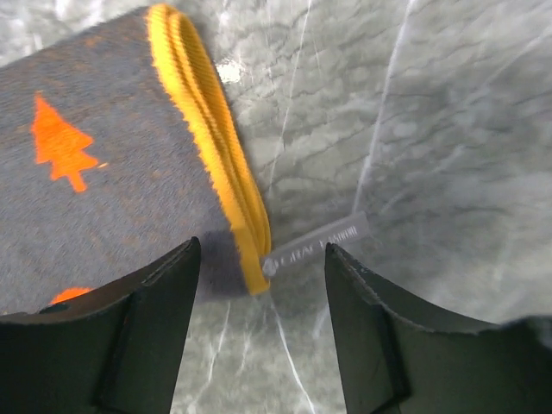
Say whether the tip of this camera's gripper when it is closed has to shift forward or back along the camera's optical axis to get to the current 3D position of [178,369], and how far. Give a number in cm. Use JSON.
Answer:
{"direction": "back", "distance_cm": 2.8}

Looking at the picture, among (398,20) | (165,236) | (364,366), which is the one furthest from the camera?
(165,236)

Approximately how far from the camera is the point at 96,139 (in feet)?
0.488

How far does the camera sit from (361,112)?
147 mm

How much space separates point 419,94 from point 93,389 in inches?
5.93

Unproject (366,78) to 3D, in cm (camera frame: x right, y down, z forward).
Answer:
(3.9, -5.5, 14.2)

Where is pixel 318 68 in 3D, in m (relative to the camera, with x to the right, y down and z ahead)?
(0.019, -0.060, 0.142)

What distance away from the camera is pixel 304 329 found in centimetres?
18.1

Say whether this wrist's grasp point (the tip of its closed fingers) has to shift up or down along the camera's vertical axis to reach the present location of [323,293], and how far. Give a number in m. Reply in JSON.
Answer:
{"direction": "down", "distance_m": 0.026}

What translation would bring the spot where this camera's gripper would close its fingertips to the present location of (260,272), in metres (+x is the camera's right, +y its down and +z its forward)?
(-0.001, 0.011, 0.004)

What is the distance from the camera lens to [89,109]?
5.72 inches

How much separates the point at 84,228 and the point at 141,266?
0.106 feet

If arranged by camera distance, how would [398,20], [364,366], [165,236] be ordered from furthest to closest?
[165,236] > [398,20] > [364,366]

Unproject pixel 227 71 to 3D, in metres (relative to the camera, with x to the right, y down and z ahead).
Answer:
(-0.020, -0.059, 0.145)

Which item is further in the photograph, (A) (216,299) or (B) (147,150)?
(A) (216,299)

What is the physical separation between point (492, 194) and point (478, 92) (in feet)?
0.152

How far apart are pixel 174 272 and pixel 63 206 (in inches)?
3.30

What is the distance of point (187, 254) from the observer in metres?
0.130

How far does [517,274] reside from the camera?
0.538 ft

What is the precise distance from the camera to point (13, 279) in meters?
0.174

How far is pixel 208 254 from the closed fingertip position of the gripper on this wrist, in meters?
0.029

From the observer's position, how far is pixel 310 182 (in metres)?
0.157

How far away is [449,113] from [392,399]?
0.398 ft

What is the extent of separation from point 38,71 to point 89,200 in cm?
5.9

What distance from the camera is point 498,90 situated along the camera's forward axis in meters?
0.141
